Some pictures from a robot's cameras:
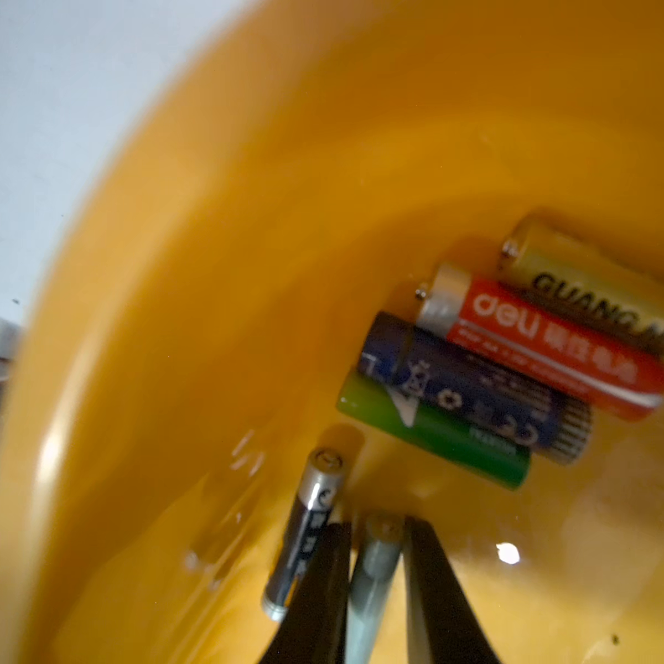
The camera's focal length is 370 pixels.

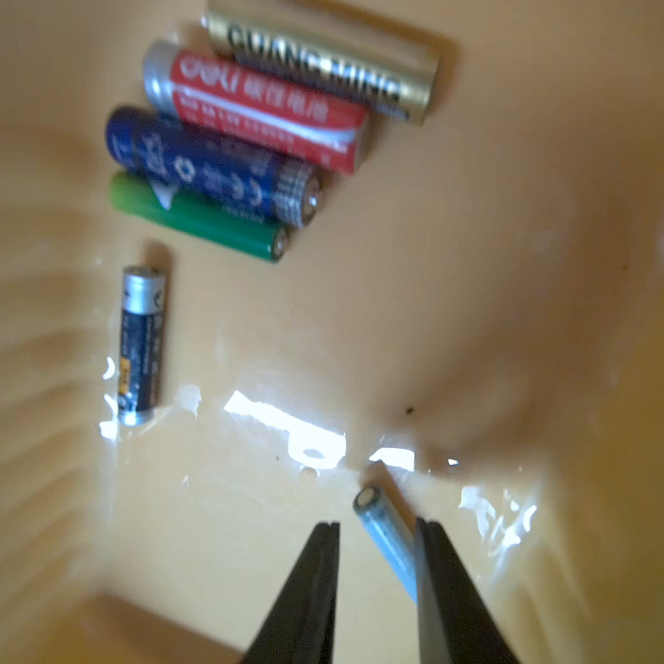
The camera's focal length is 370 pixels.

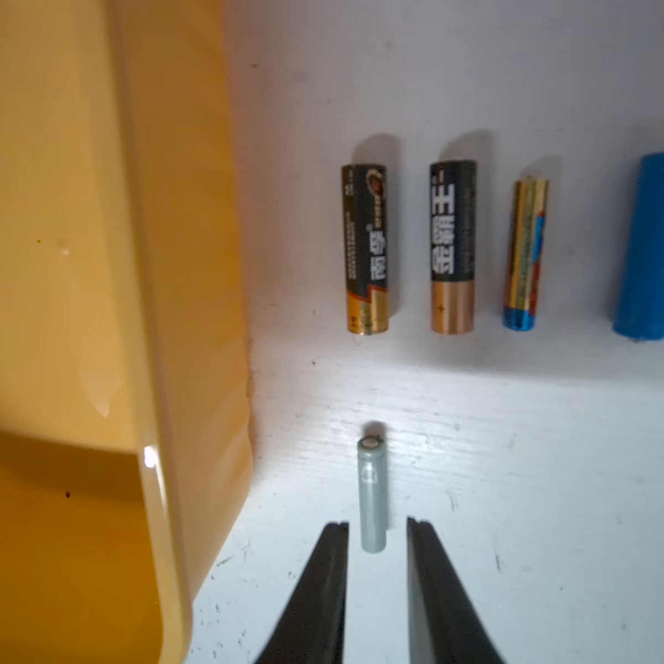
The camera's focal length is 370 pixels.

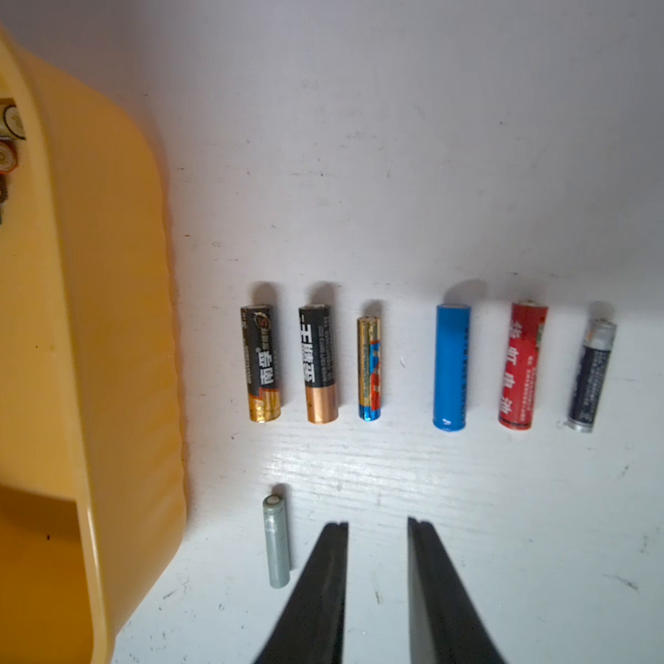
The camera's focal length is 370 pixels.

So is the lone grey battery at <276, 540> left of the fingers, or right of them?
left
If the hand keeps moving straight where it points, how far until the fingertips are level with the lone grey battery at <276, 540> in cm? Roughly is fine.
6 cm
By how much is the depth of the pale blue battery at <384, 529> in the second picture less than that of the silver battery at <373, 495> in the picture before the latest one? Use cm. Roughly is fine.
3 cm
